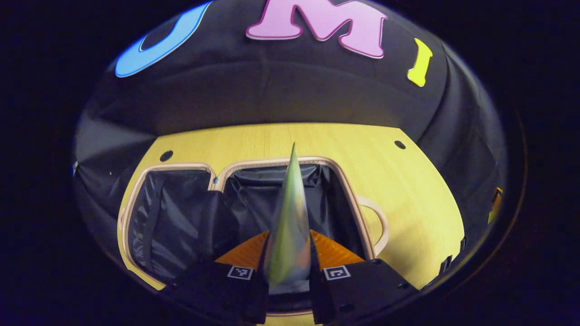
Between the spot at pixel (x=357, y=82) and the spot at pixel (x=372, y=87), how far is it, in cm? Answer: 6.4 cm
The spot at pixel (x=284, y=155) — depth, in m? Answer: 0.386 m
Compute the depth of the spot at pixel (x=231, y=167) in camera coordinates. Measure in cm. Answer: 25.6 cm
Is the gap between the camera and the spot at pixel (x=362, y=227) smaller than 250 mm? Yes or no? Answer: yes
